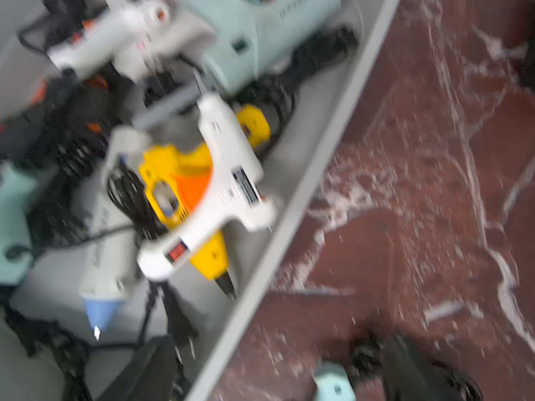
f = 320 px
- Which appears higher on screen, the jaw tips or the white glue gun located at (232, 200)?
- The white glue gun located at (232, 200).
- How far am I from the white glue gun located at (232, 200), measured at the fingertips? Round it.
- 6 inches.
